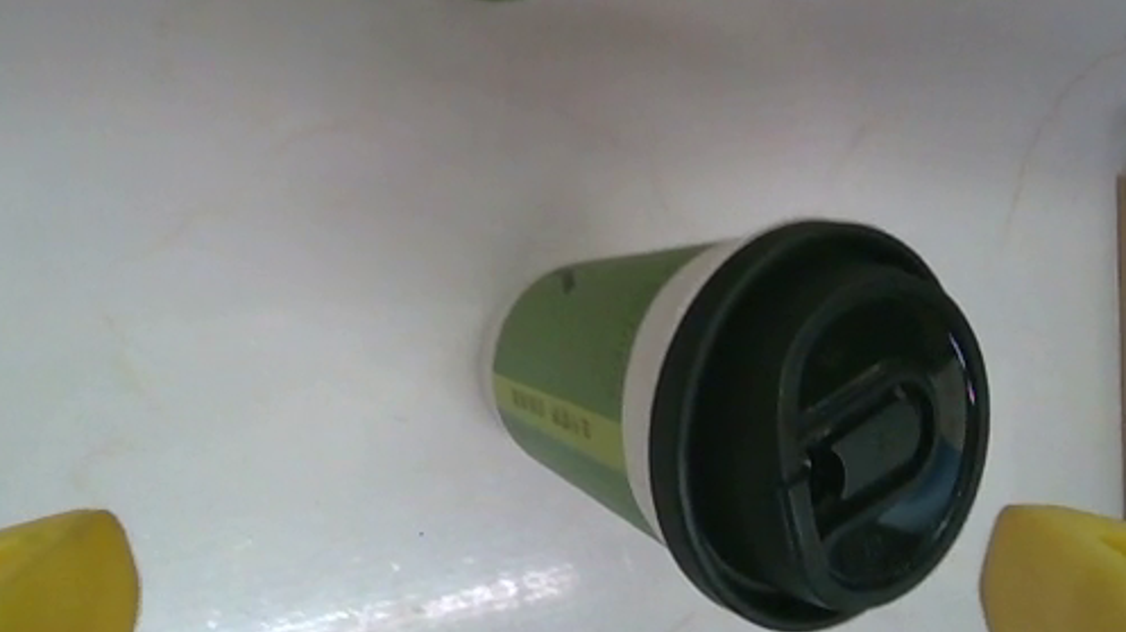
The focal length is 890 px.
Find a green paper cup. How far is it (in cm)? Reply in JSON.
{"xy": [771, 399], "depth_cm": 17.0}
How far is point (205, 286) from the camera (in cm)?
24.0
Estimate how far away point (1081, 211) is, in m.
0.441
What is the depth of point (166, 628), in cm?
23.3
